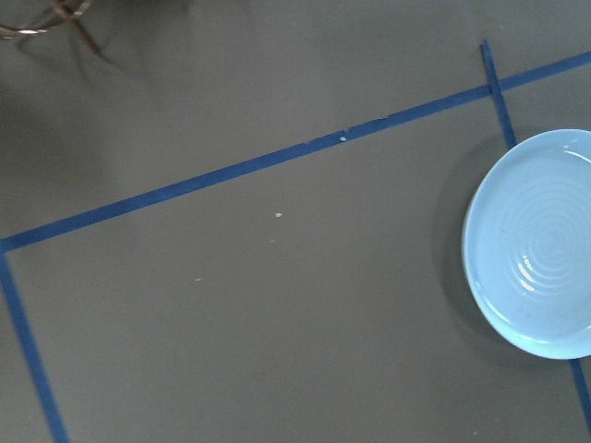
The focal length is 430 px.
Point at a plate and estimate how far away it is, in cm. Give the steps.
Location: (526, 237)
Edges: (526, 139), (526, 351)
Size in pixels = 351 − 139 = 212 px
Real size ≈ 17.3 cm
Distance = focal length × real size ÷ size in pixels = 430 × 17.3 ÷ 212 = 35.1 cm
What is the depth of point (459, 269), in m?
0.357
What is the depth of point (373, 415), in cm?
34.7
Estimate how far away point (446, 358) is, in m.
0.356
